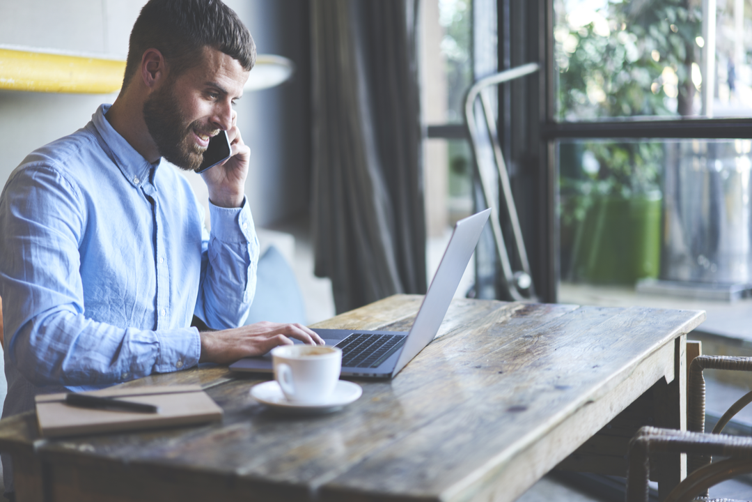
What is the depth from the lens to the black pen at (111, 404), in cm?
86.7
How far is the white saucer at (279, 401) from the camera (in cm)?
89.2
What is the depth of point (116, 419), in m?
0.843
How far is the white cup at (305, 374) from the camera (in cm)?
85.7
